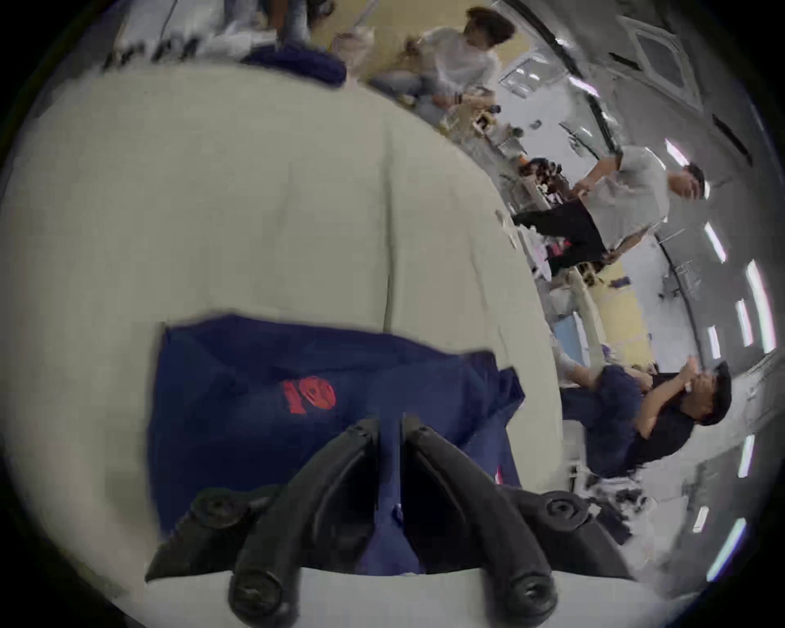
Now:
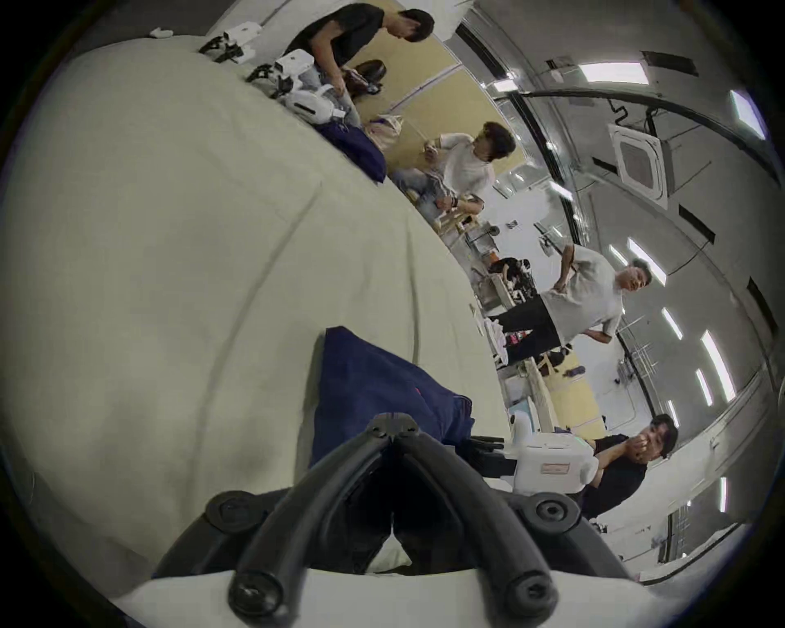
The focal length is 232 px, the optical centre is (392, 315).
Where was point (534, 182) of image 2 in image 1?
[551, 79]
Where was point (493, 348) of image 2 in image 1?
[531, 261]
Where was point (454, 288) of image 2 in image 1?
[470, 192]
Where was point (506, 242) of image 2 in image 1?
[532, 142]
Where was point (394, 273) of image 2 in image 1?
[354, 181]
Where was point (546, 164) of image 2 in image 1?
[559, 59]
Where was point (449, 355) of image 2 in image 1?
[464, 286]
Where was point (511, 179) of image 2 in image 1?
[525, 79]
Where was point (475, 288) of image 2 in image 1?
[505, 195]
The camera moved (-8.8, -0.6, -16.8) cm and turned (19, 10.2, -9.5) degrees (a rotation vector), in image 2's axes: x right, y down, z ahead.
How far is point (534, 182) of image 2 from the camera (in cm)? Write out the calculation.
Same point in image 1: (551, 79)
Lens distortion: too large to triangulate
Depth by eye ≈ 592.4 cm
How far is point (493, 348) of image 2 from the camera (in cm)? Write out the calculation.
Same point in image 1: (531, 261)
Lens distortion: too large to triangulate
Depth by eye ≈ 114.8 cm
